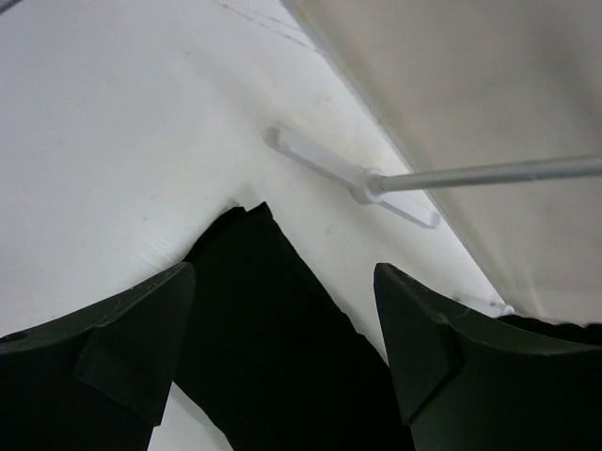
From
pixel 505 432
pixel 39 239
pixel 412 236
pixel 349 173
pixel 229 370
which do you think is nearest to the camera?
pixel 505 432

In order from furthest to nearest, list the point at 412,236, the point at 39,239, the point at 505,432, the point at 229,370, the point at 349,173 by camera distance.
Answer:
the point at 412,236 → the point at 349,173 → the point at 229,370 → the point at 39,239 → the point at 505,432

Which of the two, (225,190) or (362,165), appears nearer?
(225,190)

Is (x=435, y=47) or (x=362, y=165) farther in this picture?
(x=362, y=165)

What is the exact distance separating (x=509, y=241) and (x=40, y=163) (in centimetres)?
77.3

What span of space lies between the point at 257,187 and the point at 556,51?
39.3 cm

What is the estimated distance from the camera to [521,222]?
0.675 m

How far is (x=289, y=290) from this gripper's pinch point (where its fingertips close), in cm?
33.5

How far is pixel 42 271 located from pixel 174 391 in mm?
180

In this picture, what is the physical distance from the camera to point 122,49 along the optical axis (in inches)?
15.20

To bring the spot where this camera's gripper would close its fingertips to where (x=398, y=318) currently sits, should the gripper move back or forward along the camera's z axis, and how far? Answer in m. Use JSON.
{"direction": "back", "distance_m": 0.032}

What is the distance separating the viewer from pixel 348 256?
22.23 inches

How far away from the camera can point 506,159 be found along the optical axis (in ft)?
1.905

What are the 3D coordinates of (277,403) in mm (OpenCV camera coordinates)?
(-32, 214, 453)

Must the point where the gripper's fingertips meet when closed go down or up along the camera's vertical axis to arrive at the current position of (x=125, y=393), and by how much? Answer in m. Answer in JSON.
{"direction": "down", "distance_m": 0.024}

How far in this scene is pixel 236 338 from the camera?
0.423 meters

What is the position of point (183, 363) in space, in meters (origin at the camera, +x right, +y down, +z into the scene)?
(-0.126, 0.139, 0.386)

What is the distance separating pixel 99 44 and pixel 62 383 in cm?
41.2

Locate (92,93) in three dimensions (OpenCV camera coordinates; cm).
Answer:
(-21.2, -13.8, 36.6)

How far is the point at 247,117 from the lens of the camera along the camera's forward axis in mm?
473

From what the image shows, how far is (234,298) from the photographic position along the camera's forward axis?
426mm

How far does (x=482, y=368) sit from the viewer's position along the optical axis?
6.5 centimetres

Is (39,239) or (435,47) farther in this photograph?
(435,47)

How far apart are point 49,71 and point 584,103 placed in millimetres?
605

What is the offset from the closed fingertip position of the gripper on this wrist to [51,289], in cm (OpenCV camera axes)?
(-22.6, 3.8, 18.5)

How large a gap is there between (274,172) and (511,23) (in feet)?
1.099

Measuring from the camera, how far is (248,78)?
0.477 meters
